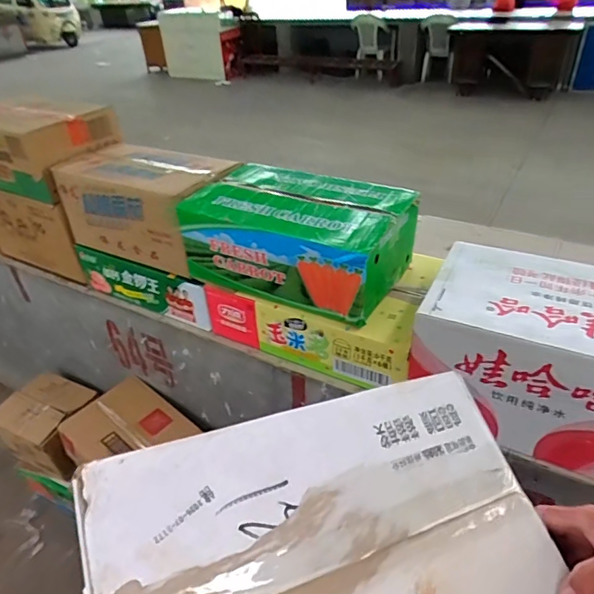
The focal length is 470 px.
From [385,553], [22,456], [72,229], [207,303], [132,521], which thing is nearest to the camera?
[132,521]

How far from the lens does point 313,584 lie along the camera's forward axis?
0.35m

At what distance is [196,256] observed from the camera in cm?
95.2

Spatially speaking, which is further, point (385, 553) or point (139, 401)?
point (139, 401)

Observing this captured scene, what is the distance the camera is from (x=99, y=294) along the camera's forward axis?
1212mm

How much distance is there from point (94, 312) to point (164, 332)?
254 millimetres

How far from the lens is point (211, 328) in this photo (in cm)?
105.0

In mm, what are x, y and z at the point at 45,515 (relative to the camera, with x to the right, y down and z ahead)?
(-841, 732, 1561)

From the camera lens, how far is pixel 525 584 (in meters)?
0.40

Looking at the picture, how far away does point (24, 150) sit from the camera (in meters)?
1.04

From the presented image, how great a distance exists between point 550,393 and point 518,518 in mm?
314

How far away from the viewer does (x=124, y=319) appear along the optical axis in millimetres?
1201

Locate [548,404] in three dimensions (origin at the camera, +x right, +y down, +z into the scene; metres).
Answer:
(0.379, 0.162, 0.701)

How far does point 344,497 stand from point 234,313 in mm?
634

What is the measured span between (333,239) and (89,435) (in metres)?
0.85

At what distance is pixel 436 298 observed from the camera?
0.76 meters

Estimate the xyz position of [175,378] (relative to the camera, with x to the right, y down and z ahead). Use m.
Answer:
(-0.319, 0.213, 1.221)

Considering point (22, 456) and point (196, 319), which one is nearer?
point (196, 319)

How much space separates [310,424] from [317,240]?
1.325 feet

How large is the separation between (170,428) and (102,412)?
0.611 ft

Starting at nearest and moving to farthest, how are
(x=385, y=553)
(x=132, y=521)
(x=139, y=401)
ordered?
(x=132, y=521) < (x=385, y=553) < (x=139, y=401)

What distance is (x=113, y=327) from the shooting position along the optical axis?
1258 mm

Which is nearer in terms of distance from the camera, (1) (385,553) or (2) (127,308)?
(1) (385,553)
